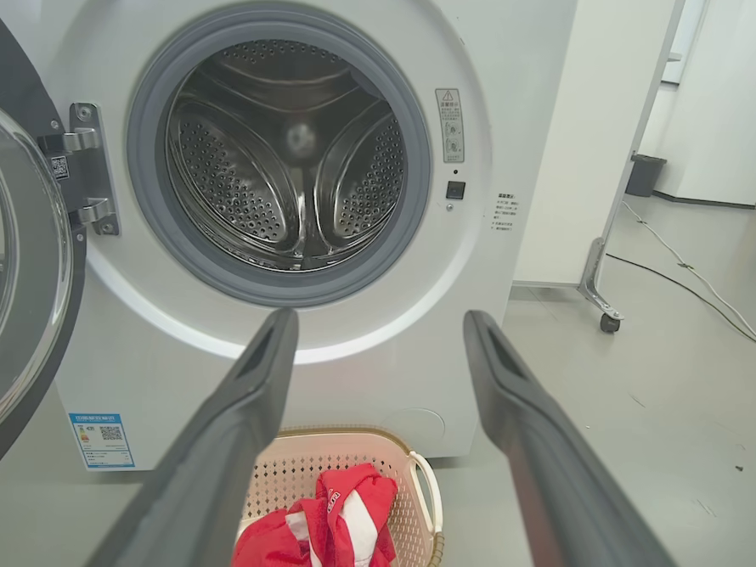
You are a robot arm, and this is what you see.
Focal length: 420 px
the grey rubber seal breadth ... 342 millimetres
